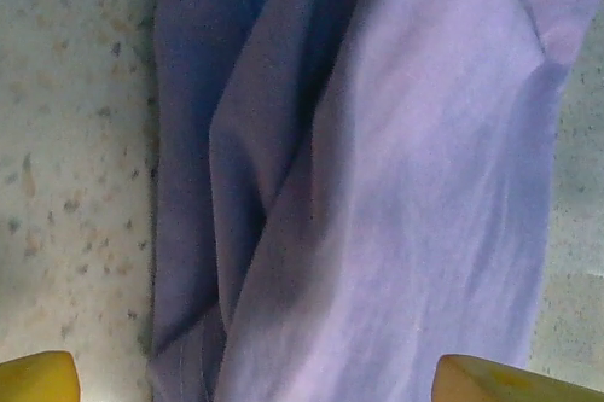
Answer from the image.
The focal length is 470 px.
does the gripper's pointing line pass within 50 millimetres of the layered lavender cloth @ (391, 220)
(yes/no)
Yes
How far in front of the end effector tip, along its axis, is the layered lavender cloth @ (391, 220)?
1.8 inches
